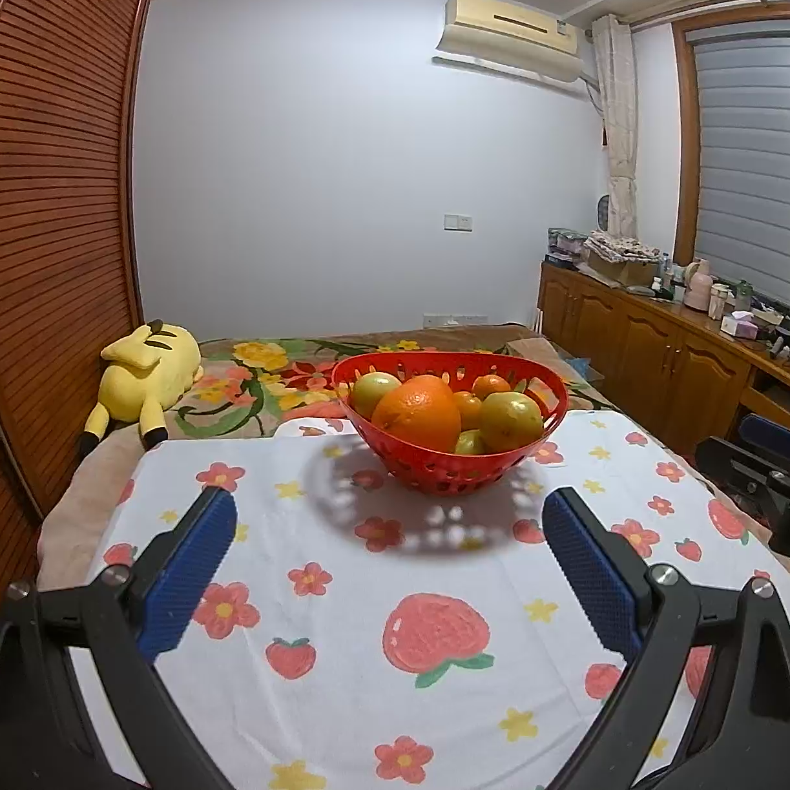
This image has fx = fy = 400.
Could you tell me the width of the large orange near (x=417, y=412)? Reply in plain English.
In reality, the large orange near (x=417, y=412) is 74 mm wide.

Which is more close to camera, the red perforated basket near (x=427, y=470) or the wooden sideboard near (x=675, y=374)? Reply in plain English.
Looking at the red perforated basket near (x=427, y=470) and the wooden sideboard near (x=675, y=374), what sits nearer the lens is the red perforated basket.

